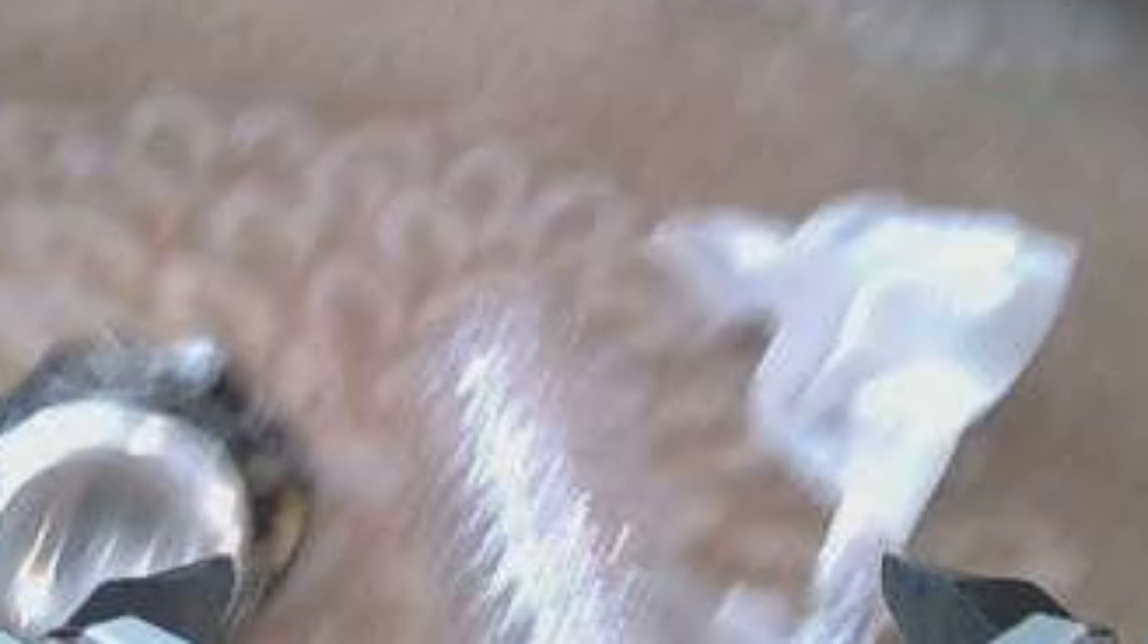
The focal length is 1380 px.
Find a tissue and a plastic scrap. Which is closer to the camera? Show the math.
Tissue: at (876, 341), depth ≈ 45.4 cm
Plastic scrap: at (530, 484), depth ≈ 39.9 cm
Compare the depths: 39.9 < 45.4
Closer to the camera: plastic scrap
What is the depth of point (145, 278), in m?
0.452
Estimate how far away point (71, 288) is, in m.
0.440
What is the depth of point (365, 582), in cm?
36.0
